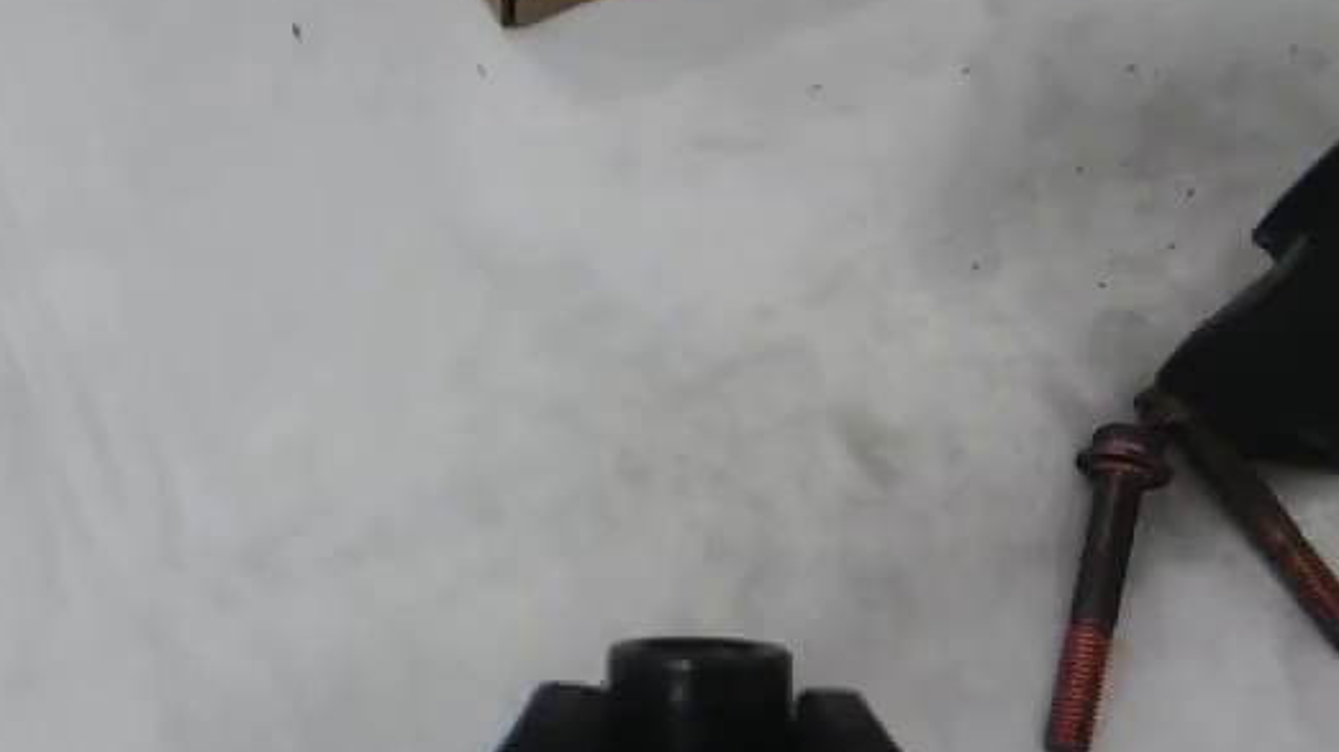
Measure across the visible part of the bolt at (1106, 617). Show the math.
Physical size ≈ 7.0 cm
Edges: (1092, 745), (1129, 424)
Size in the image = √((1129 - 1092)² + (745 - 424)²) = 323 px
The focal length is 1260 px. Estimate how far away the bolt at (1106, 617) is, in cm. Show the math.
Depth = focal length × physical size / size in the image = 1260 × 7.0 / 323 = 27.3 cm
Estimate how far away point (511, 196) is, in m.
0.296
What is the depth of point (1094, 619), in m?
0.270
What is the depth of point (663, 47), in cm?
31.6
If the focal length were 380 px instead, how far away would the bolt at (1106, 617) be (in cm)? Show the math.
Depth = focal length × physical size / size in the image = 380 × 7.0 / 323 = 8.2 cm
